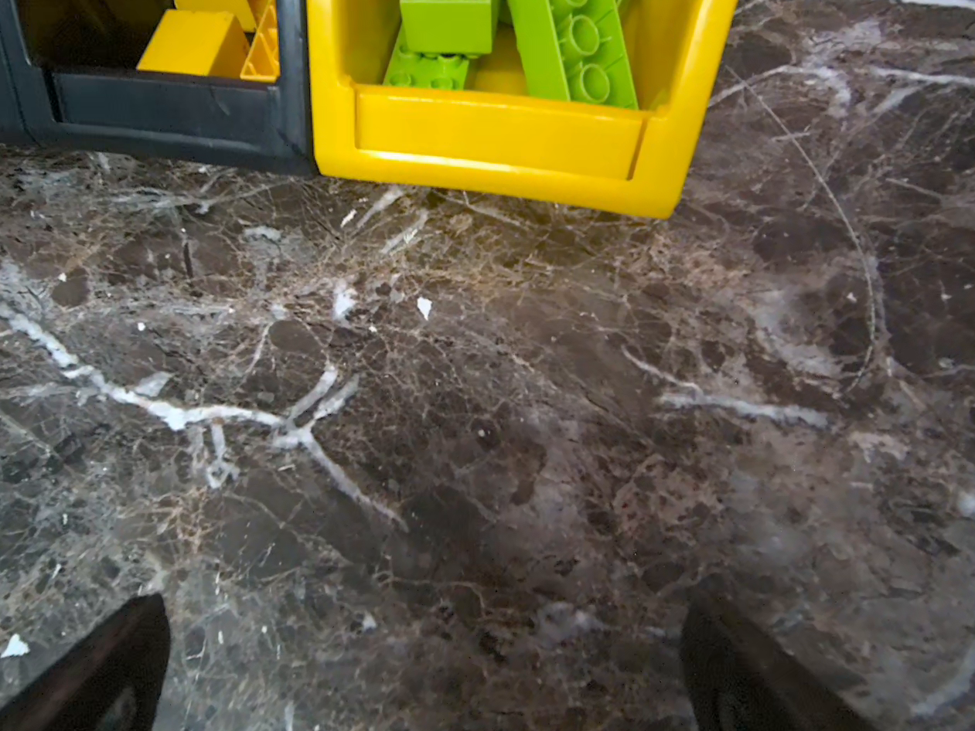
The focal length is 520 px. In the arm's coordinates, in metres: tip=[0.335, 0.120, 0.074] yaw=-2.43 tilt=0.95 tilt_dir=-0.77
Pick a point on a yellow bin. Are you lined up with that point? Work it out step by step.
Yellow bin: at (485, 138)
Where the gripper would land if lowered straight down: (444, 620)
Offset right in the picture: about 0.020 m
Offset up in the picture: about 0.128 m
Picture right, in the arm's axes = (cos(yaw), sin(yaw)) = (cos(-2.43), sin(-2.43)) = (-0.757, -0.653)
Picture up, in the arm's axes = (-sin(yaw), cos(yaw)) = (0.653, -0.757)
Move = offset right * picture right + offset up * picture up = 0.020 * (-0.757, -0.653) + 0.128 * (0.653, -0.757) = (0.068, -0.110) m
Target = tip + move = (0.335, 0.120) + (0.068, -0.110) = (0.403, 0.010) m
Length of the move = sqrt(0.068^2 + (-0.110)^2) = 0.129 m
Lined up (within 0.02 m)? 0.129 >= 0.02, so no
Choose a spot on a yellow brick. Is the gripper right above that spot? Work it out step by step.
Yellow brick: at (197, 45)
Where the gripper would land if lowered straight down: (444, 620)
Offset right in the picture: about -0.089 m
Offset up in the picture: about 0.191 m
Picture right, in the arm's axes = (cos(yaw), sin(yaw)) = (cos(-2.43), sin(-2.43)) = (-0.757, -0.653)
Picture up, in the arm's axes = (-sin(yaw), cos(yaw)) = (0.653, -0.757)
Move = offset right * picture right + offset up * picture up = -0.089 * (-0.757, -0.653) + 0.191 * (0.653, -0.757) = (0.192, -0.086) m
Target = tip + move = (0.335, 0.120) + (0.192, -0.086) = (0.527, 0.034) m
Length of the move = sqrt(0.192^2 + (-0.086)^2) = 0.210 m
Lined up (within 0.02 m)? 0.210 >= 0.02, so no
